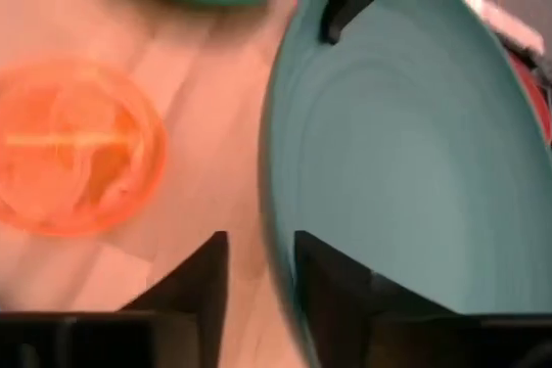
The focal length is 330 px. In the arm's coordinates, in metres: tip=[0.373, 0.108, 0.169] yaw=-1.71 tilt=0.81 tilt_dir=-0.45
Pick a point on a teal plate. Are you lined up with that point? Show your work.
Teal plate: at (410, 168)
Going straight down, the gripper lands at: (268, 241)
Offset right in the image ≈ 0.098 m
Offset up in the image ≈ 0.054 m
Image right, in the arm's axes = (cos(yaw), sin(yaw)) = (cos(-1.71), sin(-1.71)) = (-0.139, -0.990)
Image up, in the arm's axes = (-sin(yaw), cos(yaw)) = (0.990, -0.139)
Move = offset right * image right + offset up * image up = 0.098 * (-0.139, -0.990) + 0.054 * (0.990, -0.139) = (0.040, -0.105) m
Goal = tip + move = (0.373, 0.108) + (0.040, -0.105) = (0.413, 0.003) m
Length of the move = sqrt(0.040^2 + (-0.105)^2) = 0.112 m
Lined up (within 0.02 m)? 0.112 >= 0.02, so no
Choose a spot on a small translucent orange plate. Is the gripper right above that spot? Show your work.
Small translucent orange plate: at (57, 142)
Going straight down, the gripper lands at: (268, 241)
Offset right in the image ≈ -0.112 m
Offset up in the image ≈ 0.117 m
Image right, in the arm's axes = (cos(yaw), sin(yaw)) = (cos(-1.71), sin(-1.71)) = (-0.139, -0.990)
Image up, in the arm's axes = (-sin(yaw), cos(yaw)) = (0.990, -0.139)
Move = offset right * image right + offset up * image up = -0.112 * (-0.139, -0.990) + 0.117 * (0.990, -0.139) = (0.131, 0.095) m
Goal = tip + move = (0.373, 0.108) + (0.131, 0.095) = (0.504, 0.203) m
Length of the move = sqrt(0.131^2 + 0.095^2) = 0.162 m
Lined up (within 0.02 m)? 0.162 >= 0.02, so no
